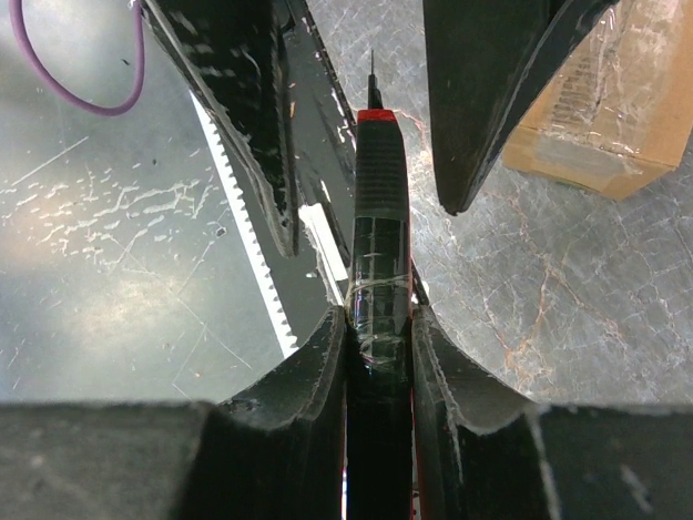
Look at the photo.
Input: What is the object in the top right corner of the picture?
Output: It is a brown cardboard box sealed with clear tape.
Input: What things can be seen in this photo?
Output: A black-and-red cutter, a cardboard box, a purple loop, a scratched grey surface, a marbled surface and black gripper parts.
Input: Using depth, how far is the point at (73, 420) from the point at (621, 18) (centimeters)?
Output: About 29.9 cm
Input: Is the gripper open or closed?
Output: The gripper is closed on the thing it is holding.
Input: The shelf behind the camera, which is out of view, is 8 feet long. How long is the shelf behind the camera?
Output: The shelf is 8 feet long.
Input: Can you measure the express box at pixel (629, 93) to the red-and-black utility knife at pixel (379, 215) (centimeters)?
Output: About 18.7 cm
